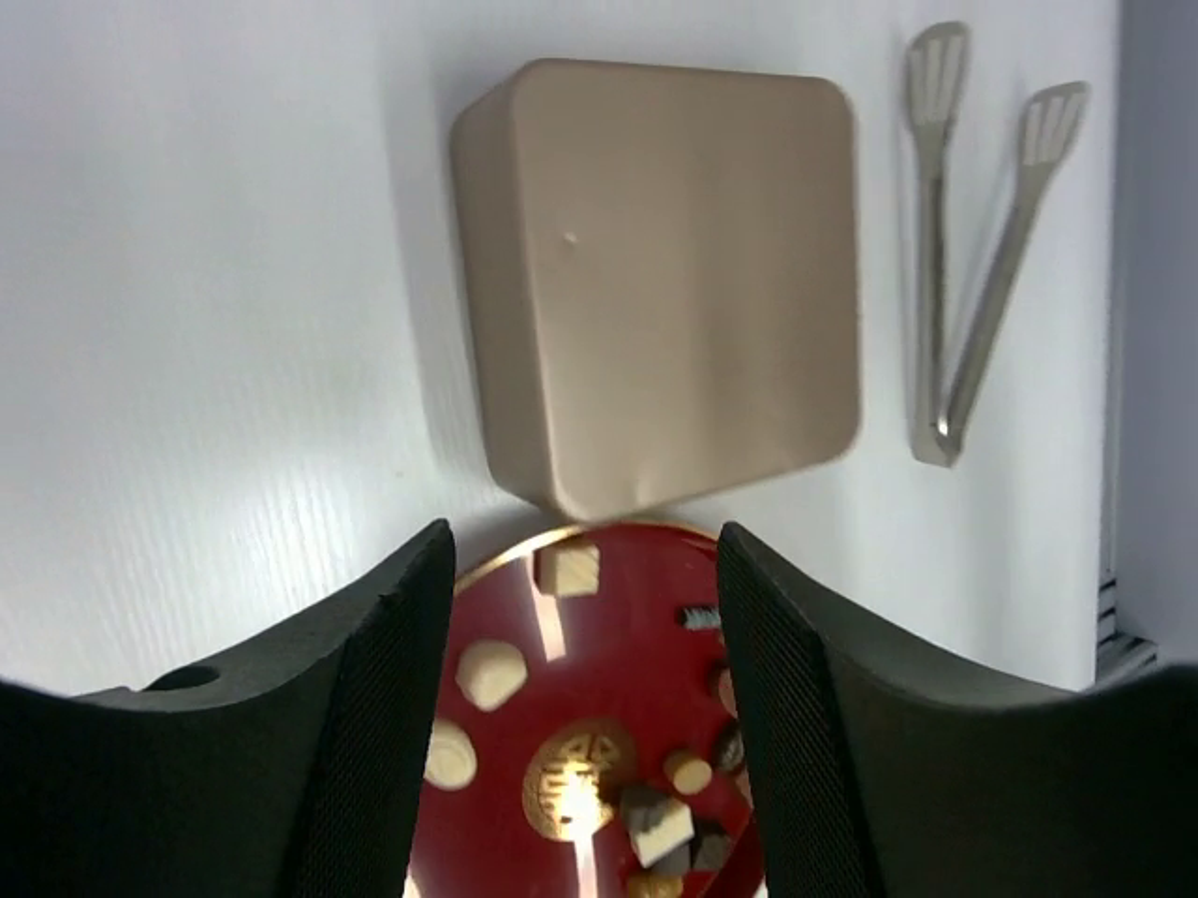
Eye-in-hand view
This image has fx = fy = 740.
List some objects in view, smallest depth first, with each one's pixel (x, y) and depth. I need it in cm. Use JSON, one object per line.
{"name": "beige rectangular block", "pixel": [661, 262], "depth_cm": 30.9}
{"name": "cream round piece", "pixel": [489, 672], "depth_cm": 34.7}
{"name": "beige cube", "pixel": [571, 567], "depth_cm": 36.1}
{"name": "dark gray cube", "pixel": [642, 809], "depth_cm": 39.9}
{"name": "red round plate", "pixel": [616, 681], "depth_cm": 40.3}
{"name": "cream round piece", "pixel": [687, 773], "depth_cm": 41.6}
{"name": "beige cube", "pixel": [676, 827], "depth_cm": 41.6}
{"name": "metal tongs", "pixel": [936, 60], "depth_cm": 43.5}
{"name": "dark gray cube", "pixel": [710, 848], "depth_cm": 43.5}

